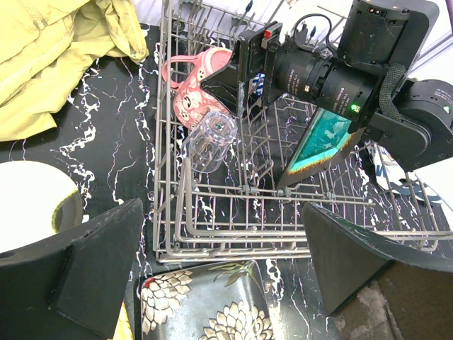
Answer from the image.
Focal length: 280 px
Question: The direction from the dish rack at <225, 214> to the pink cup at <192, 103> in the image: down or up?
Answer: up

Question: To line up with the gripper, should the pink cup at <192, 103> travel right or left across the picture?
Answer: right

